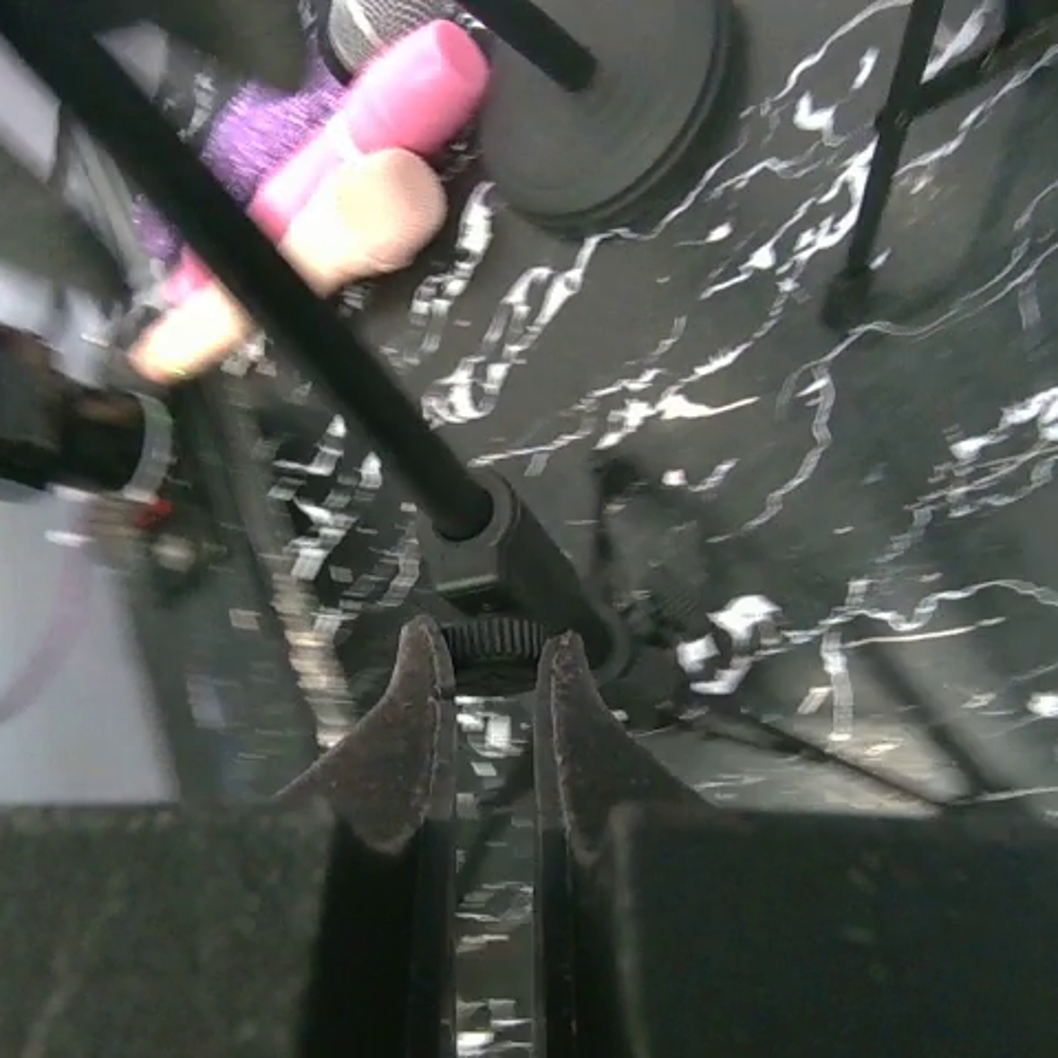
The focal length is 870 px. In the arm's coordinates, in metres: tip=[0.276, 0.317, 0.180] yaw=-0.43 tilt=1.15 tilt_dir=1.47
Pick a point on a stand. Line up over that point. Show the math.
Stand: pixel (607, 87)
Where the gripper would land: (503, 652)
Gap right in the image: about -0.053 m (measured in the arm's xy plane; from this camera angle, the point appears right of the landing spot)
Gap up in the image: about 0.222 m
Image right, in the arm's axes = (cos(yaw), sin(yaw)) = (cos(-0.43), sin(-0.43)) = (0.909, -0.417)
Image up, in the arm's axes = (-sin(yaw), cos(yaw)) = (0.417, 0.909)
Move = gap right * image right + gap up * image up = -0.053 * (0.909, -0.417) + 0.222 * (0.417, 0.909) = (0.044, 0.224) m
Target = tip + move = (0.276, 0.317) + (0.044, 0.224) = (0.320, 0.541) m
Length of the move = sqrt(0.044^2 + 0.224^2) = 0.228 m
Lined up before the move (within 0.02 m)? 0.228 >= 0.02, so no
